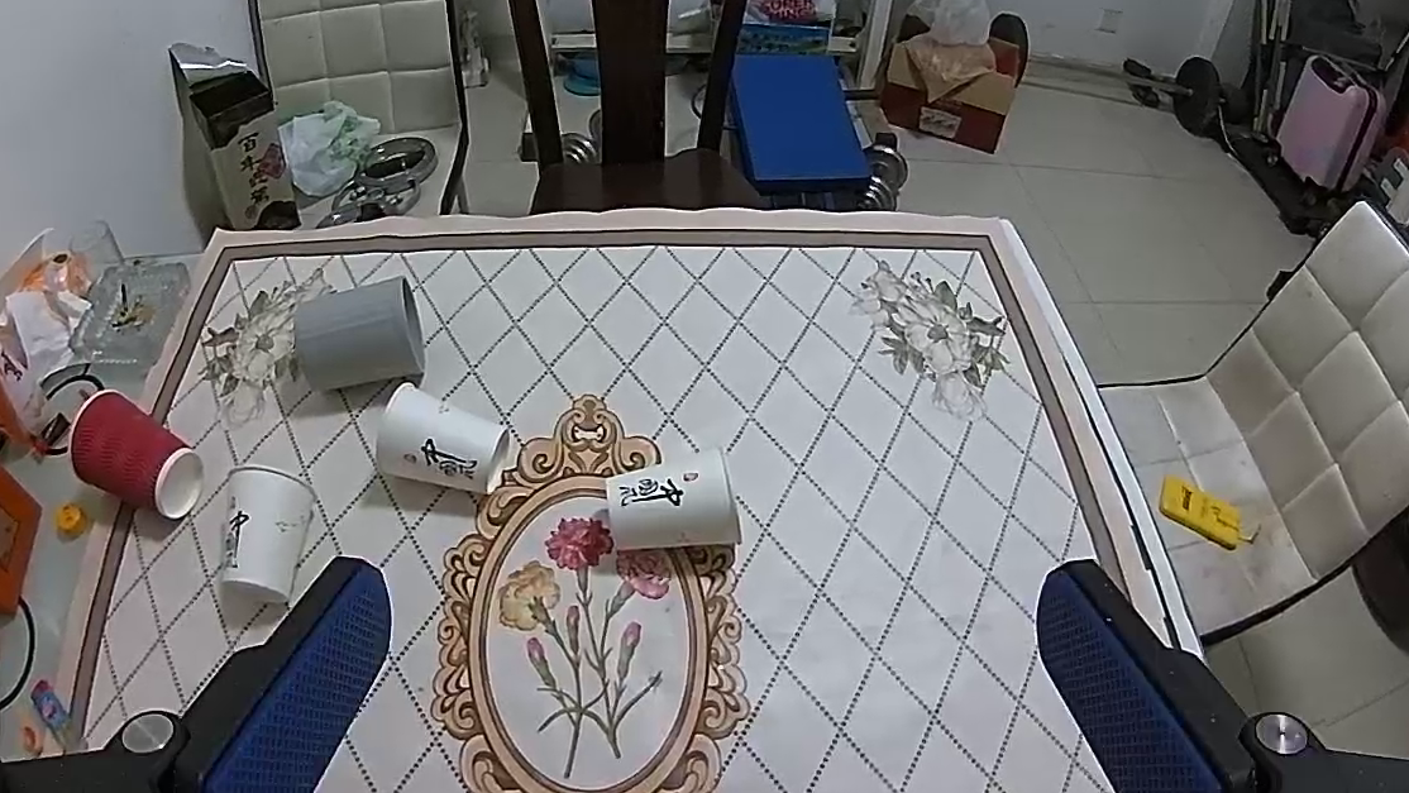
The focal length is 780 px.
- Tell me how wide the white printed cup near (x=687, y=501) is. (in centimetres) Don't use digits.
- six centimetres
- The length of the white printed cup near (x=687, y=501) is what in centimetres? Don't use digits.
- nine centimetres
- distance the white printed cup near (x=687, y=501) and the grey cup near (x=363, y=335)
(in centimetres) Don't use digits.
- thirty centimetres
